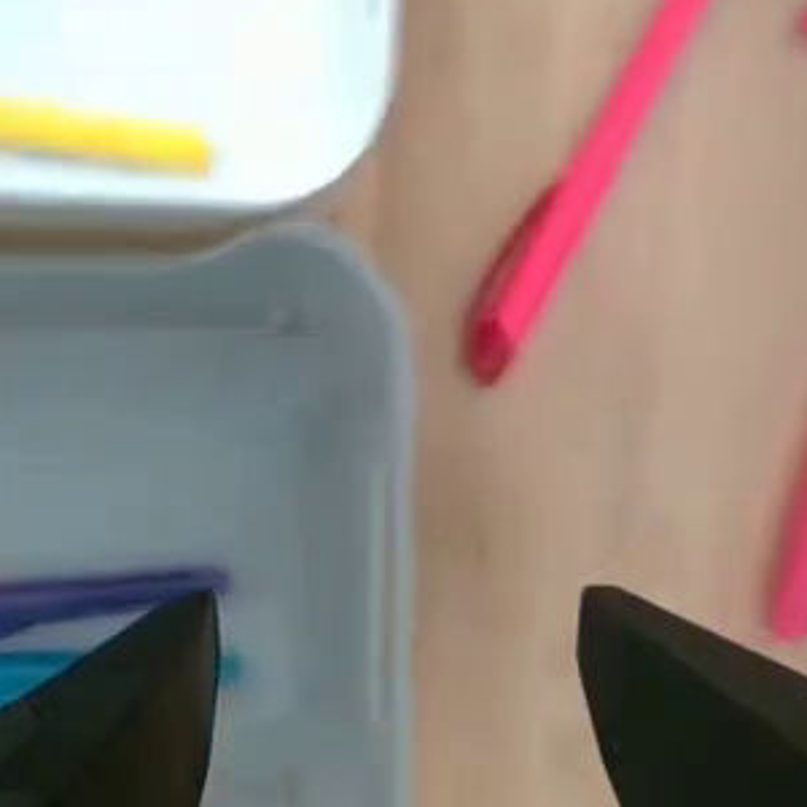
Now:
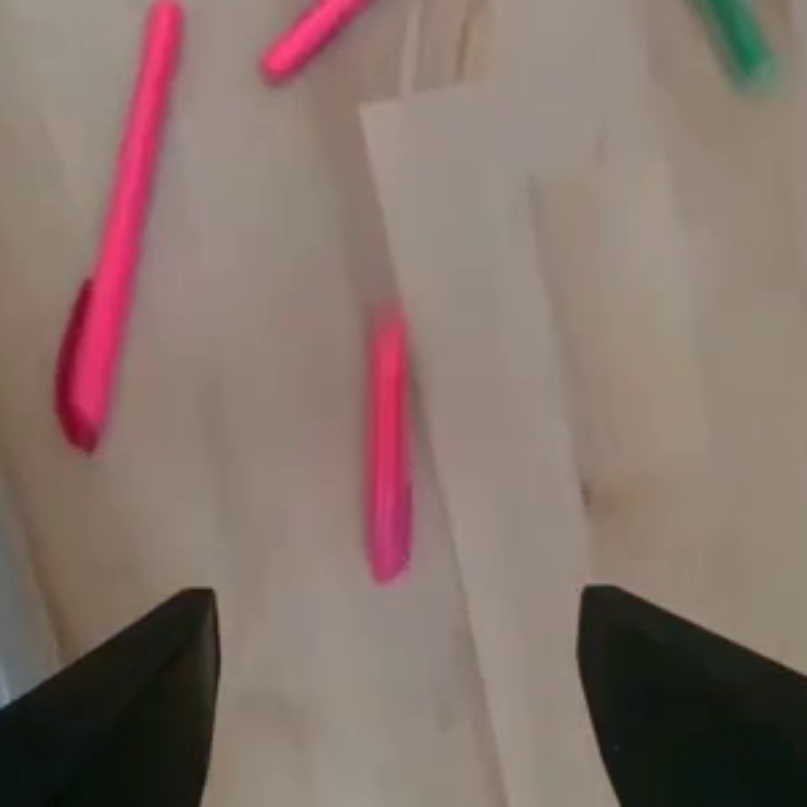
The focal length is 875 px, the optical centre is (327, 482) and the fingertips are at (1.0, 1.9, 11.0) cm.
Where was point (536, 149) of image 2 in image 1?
out of view
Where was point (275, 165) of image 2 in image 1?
[785, 127]
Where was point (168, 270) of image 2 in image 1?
[634, 205]
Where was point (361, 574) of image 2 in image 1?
[744, 609]
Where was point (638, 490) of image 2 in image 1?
out of view
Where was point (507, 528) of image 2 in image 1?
out of view
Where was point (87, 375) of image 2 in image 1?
[520, 292]
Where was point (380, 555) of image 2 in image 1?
[787, 597]
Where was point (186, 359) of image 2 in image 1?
[621, 310]
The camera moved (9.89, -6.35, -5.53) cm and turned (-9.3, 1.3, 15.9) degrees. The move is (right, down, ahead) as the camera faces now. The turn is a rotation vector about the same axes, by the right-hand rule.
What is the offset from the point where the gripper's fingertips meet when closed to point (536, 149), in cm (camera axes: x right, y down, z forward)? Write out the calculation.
In image 1: out of view, so can't triangulate
Depth ≈ 27.2 cm
Right of the camera = (x - centre x) · depth / focal length = (536 - 327) · 27.2 / 875 = 6.5 cm
Down from the camera = (y - centre y) · depth / focal length = (149 - 482) · 27.2 / 875 = -10.4 cm
Offset = (right, down, depth) - fingertips = (6.5, -10.4, 27.2) - (1.0, 1.9, 11.0) = (5.5, -12.3, 16.2) cm
Is that point where the fingertips would close? no
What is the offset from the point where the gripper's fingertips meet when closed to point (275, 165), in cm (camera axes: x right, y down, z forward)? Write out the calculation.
In image 1: (785, 127)
Lens distortion: small
Corrected for the turn = (785, 127) rotated by (9.3, -1.3, -15.9) degrees = (658, -169)
Shift in x = 658 - 275 = 383 px
Pixels from centre = 658 - 327 = 331 px
Depth = (focal length · move right - pixels from centre · move ahead) / shift = (875 · 9.89 - 331 · (-5.53)) / 383 = (8653.75 - (-1830.43)) / 383 = 10484.18 / 383 = 27.4 cm
Right of the camera = (x - centre x) · depth / focal length = (275 - 327) · 27.4 / 875 = -1.6 cm
Down from the camera = (y - centre y) · depth / focal length = (165 - 482) · 27.4 / 875 = -9.9 cm
Offset = (right, down, depth) - fingertips = (-1.6, -9.9, 27.4) - (1.0, 1.9, 11.0) = (-2.6, -11.8, 16.4) cm
Is that point where the fingertips would close? no
